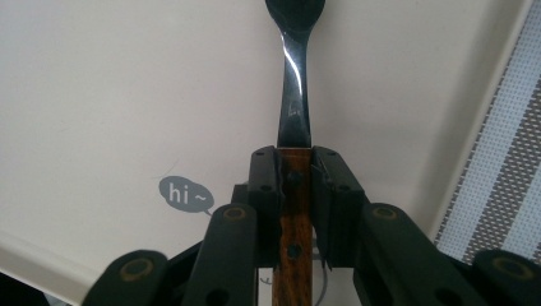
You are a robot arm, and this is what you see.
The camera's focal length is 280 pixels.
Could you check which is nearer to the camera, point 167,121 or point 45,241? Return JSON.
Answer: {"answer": "point 167,121"}
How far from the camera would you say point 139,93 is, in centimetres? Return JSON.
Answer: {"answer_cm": 14.7}
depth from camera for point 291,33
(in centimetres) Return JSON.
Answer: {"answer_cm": 9.4}
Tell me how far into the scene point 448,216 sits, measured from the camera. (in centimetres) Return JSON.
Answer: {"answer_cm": 12.0}
